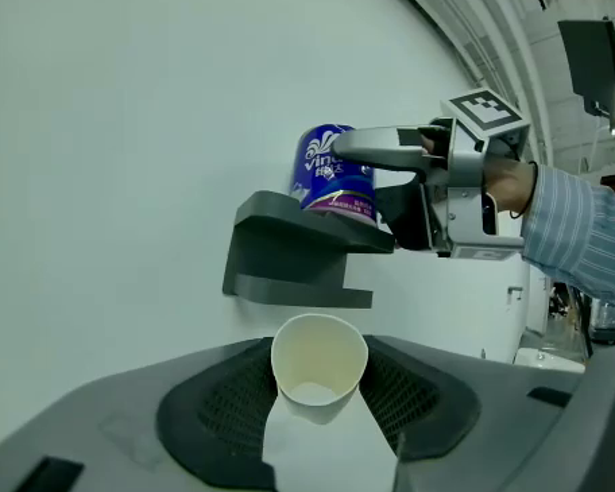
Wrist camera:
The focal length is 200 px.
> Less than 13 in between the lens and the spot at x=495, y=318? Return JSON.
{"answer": false}
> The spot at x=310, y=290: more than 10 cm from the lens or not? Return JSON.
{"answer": true}
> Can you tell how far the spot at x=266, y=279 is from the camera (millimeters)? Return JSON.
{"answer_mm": 163}
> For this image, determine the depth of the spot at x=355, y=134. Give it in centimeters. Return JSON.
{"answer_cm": 16.6}
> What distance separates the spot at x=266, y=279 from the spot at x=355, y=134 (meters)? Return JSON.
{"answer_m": 0.149}
